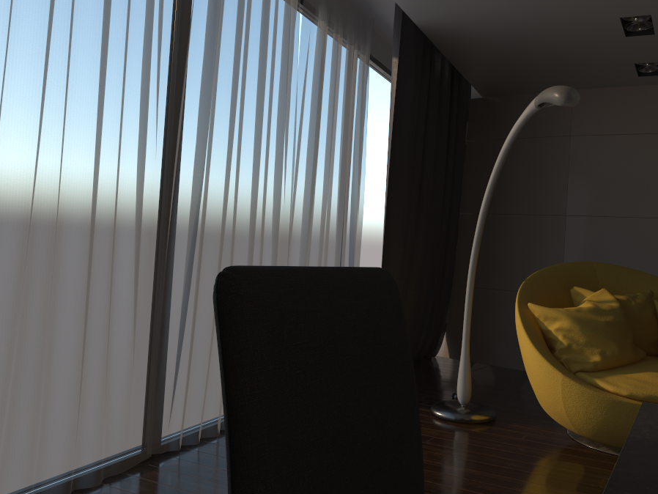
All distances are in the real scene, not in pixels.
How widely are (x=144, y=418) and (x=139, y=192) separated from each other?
0.97 metres

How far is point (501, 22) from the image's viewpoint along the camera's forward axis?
158 inches

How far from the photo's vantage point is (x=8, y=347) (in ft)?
7.28

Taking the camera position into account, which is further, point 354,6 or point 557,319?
point 354,6

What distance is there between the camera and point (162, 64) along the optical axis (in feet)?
9.31

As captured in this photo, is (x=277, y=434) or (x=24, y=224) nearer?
(x=277, y=434)

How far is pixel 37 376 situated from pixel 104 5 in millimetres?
1350

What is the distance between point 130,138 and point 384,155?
302cm

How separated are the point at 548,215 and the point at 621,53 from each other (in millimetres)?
1584

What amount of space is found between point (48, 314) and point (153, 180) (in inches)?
27.9

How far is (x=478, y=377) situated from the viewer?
17.0 feet

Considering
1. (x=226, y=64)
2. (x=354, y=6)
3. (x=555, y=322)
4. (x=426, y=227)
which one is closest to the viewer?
(x=226, y=64)

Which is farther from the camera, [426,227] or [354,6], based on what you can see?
[426,227]

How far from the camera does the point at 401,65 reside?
4500mm

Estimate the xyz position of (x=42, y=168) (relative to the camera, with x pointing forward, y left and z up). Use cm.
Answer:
(235, 98, 27)

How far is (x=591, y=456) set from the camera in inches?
126

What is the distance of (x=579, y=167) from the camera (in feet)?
17.6

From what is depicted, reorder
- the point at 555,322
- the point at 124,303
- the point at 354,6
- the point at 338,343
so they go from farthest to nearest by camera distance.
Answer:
the point at 354,6, the point at 555,322, the point at 124,303, the point at 338,343

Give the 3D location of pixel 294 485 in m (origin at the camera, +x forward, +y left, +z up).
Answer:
(0.62, 0.03, -0.23)

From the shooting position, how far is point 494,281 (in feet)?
19.1

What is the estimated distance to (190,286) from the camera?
10.2 feet

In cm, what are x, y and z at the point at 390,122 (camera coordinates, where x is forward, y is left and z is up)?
(428, -41, 83)

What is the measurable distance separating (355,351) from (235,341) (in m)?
0.19
